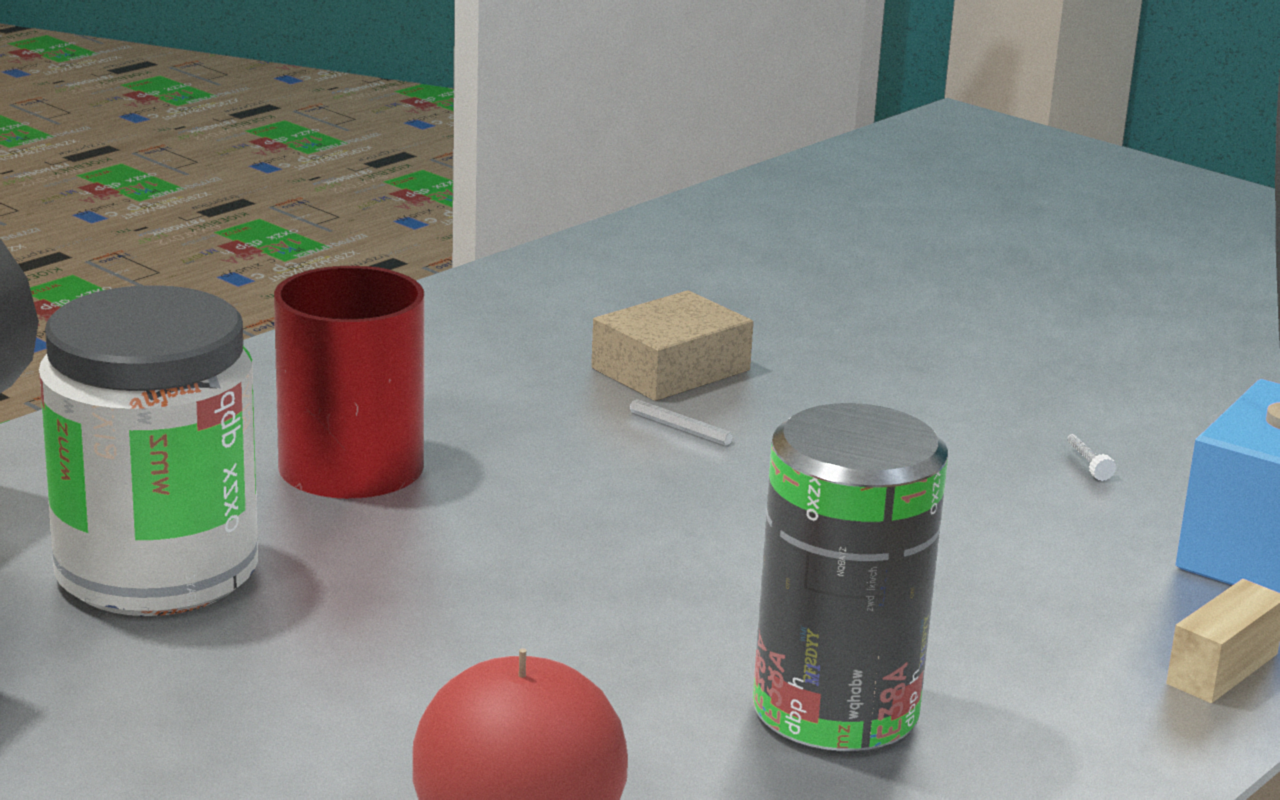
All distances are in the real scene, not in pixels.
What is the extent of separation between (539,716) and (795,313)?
21.46 inches

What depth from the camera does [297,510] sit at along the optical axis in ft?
3.454

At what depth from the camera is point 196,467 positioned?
93.6 cm

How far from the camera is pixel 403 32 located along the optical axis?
4.746 metres

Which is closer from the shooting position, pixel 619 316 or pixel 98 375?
pixel 98 375

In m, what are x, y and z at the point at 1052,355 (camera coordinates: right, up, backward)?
(0.224, 0.024, -1.253)

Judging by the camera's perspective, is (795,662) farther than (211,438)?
No

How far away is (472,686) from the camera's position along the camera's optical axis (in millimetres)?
797

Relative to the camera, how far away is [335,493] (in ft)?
3.492

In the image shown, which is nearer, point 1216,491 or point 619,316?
point 1216,491

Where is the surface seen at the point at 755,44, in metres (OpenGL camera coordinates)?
(0.149, 0.458, -2.979)

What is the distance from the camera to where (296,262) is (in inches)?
151.33

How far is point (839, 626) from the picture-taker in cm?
86.2

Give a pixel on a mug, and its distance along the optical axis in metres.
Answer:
(350, 380), 1.041 metres

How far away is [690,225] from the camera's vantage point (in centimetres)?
141.3

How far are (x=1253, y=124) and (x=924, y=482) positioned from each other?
142.30 inches

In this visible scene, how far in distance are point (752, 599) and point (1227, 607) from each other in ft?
0.651

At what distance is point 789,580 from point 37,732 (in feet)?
0.957
